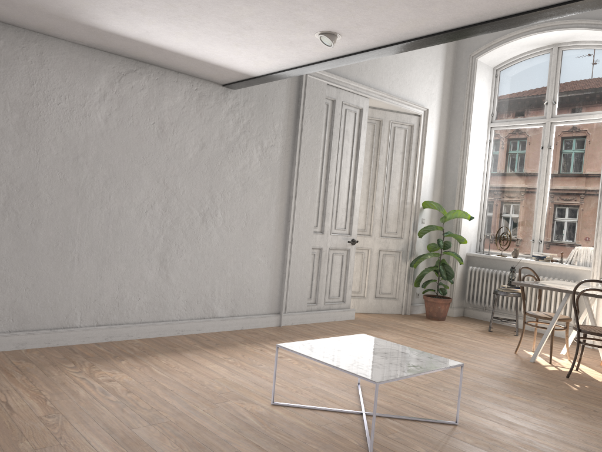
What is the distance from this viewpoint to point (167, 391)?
3454mm

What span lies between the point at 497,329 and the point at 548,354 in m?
1.19

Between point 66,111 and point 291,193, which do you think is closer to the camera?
point 66,111

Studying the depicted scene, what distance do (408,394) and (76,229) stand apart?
2.96 m

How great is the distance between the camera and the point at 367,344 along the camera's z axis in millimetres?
3588

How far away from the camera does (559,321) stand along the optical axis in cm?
523

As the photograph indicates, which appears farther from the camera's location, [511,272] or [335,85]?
[511,272]

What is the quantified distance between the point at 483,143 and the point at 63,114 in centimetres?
588

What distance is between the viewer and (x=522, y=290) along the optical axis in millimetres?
5496

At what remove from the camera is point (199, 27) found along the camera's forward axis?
11.8 ft

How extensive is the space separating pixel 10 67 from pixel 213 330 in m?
2.91

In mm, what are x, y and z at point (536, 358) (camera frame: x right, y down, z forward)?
(2342, 1274, 5187)

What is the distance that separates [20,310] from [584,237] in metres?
6.50

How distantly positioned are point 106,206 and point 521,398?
12.2 feet

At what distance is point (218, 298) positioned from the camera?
17.4ft

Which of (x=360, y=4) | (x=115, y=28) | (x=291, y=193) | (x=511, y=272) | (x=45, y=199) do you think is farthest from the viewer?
(x=511, y=272)

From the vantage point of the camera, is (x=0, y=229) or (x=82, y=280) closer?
(x=0, y=229)

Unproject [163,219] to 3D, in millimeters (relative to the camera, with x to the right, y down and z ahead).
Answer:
(-1278, -104, 4833)

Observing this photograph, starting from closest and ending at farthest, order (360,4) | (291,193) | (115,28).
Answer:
(360,4) → (115,28) → (291,193)

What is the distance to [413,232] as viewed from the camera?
7.39 meters

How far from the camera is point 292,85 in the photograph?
226 inches

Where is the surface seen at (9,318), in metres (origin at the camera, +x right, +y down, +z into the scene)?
(-2.26, 0.68, 4.04)

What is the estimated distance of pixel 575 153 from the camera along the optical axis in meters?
6.93
